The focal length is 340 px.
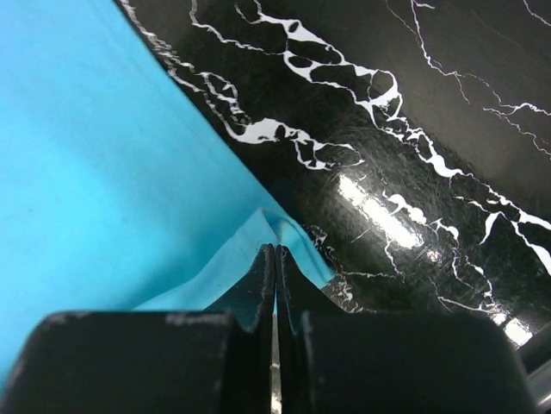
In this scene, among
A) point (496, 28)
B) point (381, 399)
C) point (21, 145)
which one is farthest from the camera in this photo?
point (21, 145)

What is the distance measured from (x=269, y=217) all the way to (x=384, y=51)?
0.124 metres

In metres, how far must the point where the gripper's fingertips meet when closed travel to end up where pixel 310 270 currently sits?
0.088

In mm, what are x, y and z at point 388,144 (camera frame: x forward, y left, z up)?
(210, -68, 41)

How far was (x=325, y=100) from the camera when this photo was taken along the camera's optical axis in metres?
0.208

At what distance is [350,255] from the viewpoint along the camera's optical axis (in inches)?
9.04

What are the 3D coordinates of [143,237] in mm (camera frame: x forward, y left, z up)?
(240, 97, -19)

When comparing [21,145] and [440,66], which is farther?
[21,145]

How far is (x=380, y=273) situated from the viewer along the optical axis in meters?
0.231

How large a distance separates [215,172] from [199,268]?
7.2 centimetres

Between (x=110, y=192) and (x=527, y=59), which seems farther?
(x=110, y=192)

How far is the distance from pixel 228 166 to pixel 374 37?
0.118m

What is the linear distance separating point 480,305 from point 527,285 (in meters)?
0.032

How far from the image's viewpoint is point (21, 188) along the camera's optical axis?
241mm

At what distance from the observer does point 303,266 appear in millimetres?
231

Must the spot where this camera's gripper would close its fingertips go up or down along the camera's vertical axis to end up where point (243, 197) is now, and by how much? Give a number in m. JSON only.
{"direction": "up", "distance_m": 0.028}

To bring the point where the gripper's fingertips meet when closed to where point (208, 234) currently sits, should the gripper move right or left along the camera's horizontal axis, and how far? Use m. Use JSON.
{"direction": "left", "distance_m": 0.047}

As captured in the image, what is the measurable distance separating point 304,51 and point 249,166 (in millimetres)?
78

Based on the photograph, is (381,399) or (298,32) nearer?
(381,399)

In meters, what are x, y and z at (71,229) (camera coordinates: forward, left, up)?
(0.245, 0.152, -0.014)

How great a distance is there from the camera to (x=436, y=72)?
19.7 cm

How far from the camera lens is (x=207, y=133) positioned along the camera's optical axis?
0.717ft

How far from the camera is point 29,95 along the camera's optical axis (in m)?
0.225

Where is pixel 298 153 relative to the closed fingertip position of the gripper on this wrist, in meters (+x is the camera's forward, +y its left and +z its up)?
(0.068, -0.014, 0.056)

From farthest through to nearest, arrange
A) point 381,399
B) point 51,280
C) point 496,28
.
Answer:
point 51,280 → point 496,28 → point 381,399

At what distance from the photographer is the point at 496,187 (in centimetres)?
20.9

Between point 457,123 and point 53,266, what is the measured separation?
11.78 inches
